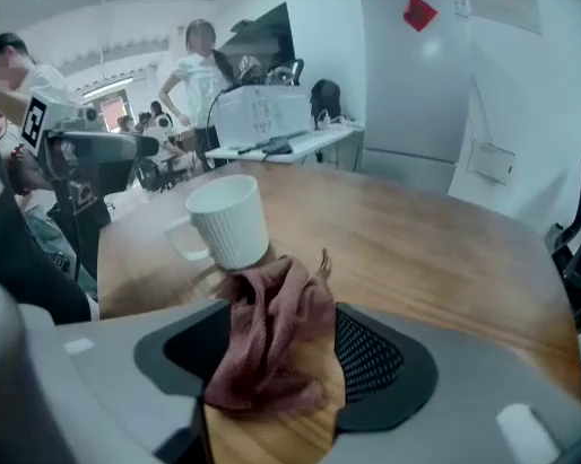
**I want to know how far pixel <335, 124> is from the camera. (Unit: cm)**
100.7 cm

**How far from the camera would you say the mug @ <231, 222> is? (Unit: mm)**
185 mm

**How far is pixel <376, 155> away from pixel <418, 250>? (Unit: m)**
0.839 m

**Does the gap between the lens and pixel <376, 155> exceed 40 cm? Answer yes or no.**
yes

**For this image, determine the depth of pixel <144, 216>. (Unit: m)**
0.381 m

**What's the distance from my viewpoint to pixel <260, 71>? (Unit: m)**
0.596 m

